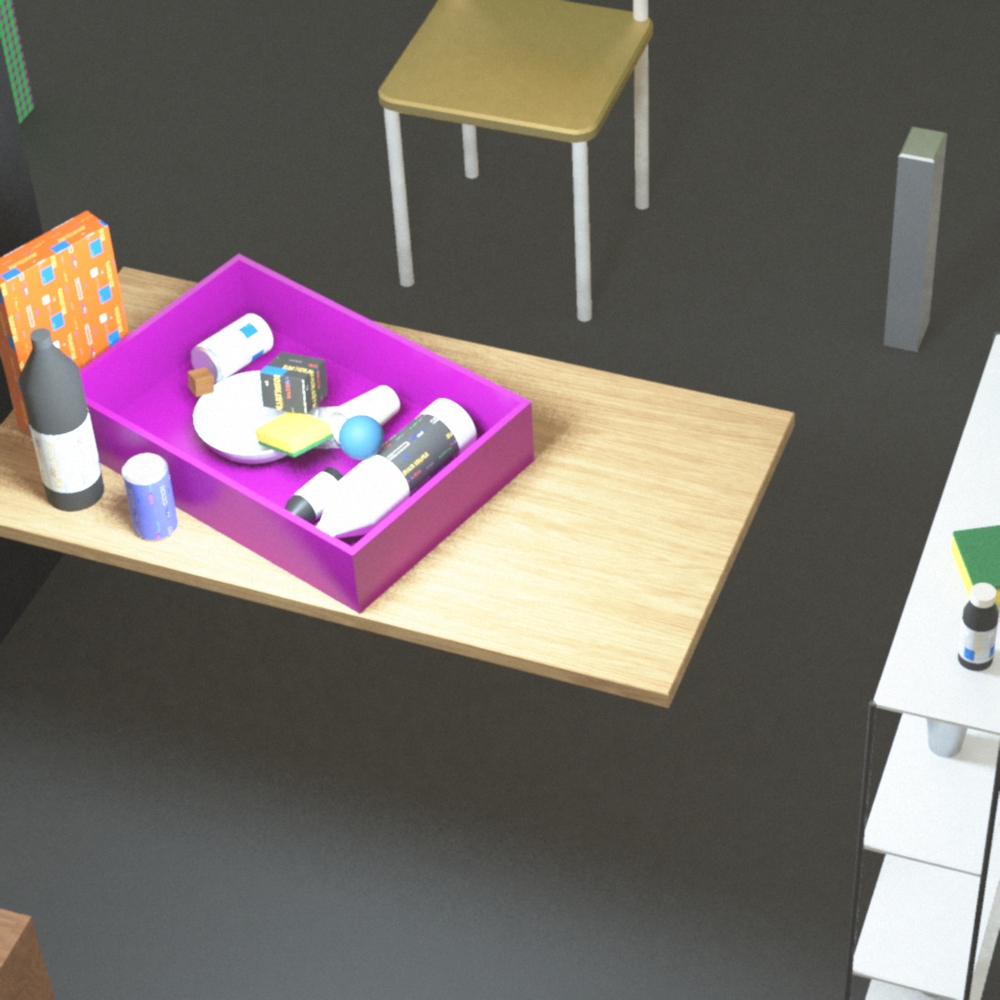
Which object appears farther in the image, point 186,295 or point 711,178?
point 711,178

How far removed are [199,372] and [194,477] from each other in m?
0.236

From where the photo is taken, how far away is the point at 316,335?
3971 millimetres

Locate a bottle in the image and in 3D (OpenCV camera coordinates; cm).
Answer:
(60, 426), at (-63.9, -10.7, 364.5)

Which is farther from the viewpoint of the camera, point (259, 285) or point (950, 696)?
point (259, 285)

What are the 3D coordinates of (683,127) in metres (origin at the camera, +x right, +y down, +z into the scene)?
(0.398, -0.807, 5.427)

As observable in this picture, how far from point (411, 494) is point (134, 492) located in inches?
15.94

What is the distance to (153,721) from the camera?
426.0 cm

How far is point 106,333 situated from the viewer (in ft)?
12.689

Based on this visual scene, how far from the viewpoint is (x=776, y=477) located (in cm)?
462.3

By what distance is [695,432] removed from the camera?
382.7 centimetres

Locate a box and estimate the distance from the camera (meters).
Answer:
(60, 298), 3.762 meters

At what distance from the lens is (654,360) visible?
487.6 cm

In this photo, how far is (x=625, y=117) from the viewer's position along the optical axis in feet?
17.925

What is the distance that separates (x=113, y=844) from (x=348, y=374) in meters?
0.860

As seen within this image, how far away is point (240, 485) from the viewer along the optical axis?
361.2 centimetres

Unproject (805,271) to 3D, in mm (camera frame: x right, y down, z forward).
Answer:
(616, -461, 5052)

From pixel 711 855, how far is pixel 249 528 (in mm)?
946

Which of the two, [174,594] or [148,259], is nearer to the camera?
[174,594]
